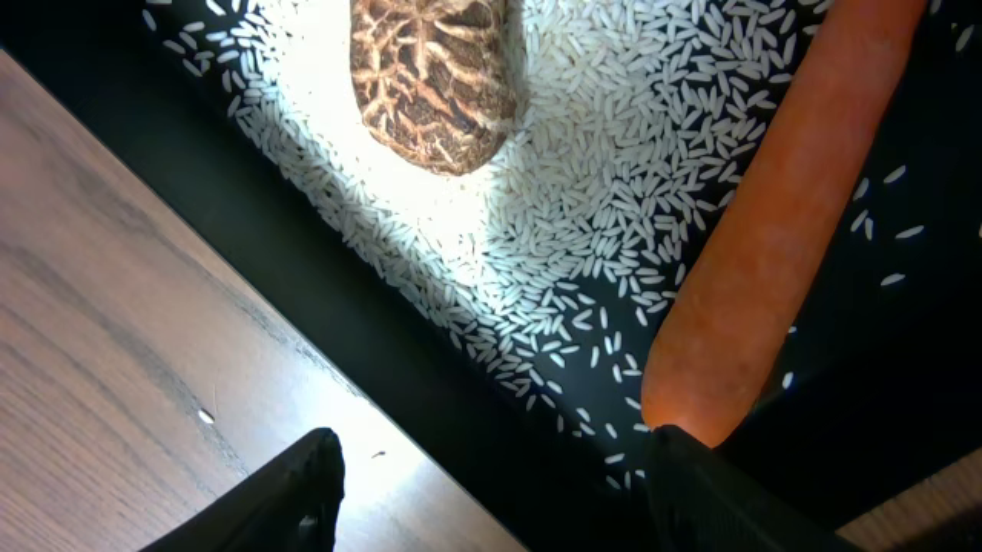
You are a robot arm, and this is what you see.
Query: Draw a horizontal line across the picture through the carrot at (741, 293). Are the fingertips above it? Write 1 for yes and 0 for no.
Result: 0.
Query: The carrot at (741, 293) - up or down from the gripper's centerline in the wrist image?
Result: The answer is up.
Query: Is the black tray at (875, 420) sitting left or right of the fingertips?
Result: right
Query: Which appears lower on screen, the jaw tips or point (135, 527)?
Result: In the image, point (135, 527) appears lower than the jaw tips.
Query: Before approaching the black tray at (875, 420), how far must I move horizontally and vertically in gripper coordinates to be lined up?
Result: Shift 10.6 cm right and 2.4 cm down.
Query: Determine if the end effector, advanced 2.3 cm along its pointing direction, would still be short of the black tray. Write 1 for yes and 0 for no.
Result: 1
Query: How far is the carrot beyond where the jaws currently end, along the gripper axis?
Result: 4.1 cm ahead.
